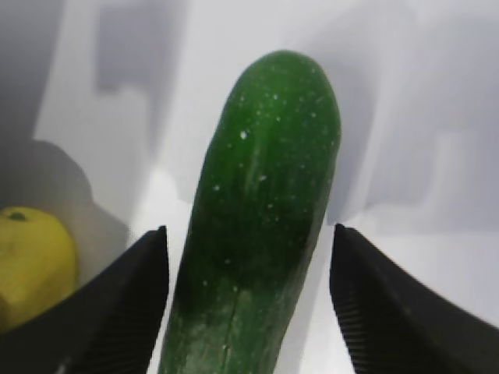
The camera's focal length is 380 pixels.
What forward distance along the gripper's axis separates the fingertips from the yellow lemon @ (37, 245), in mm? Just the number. 14
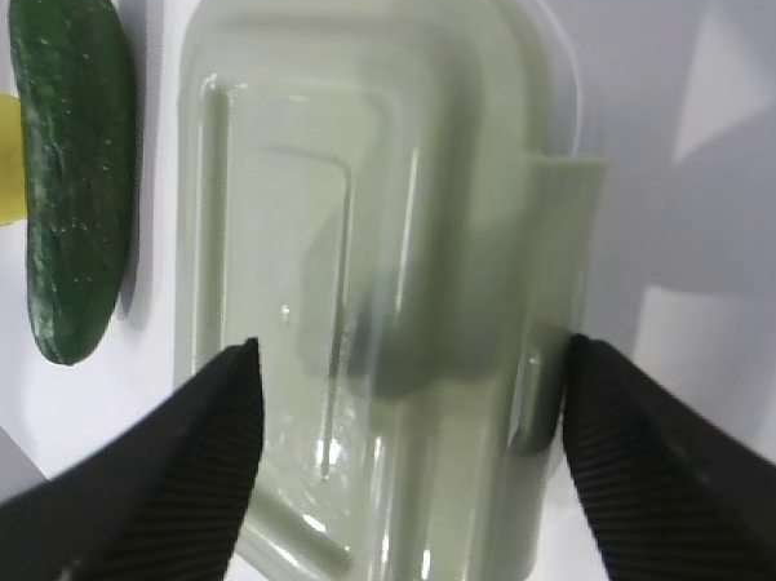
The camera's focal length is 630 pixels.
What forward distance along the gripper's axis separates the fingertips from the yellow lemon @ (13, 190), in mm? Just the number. 214
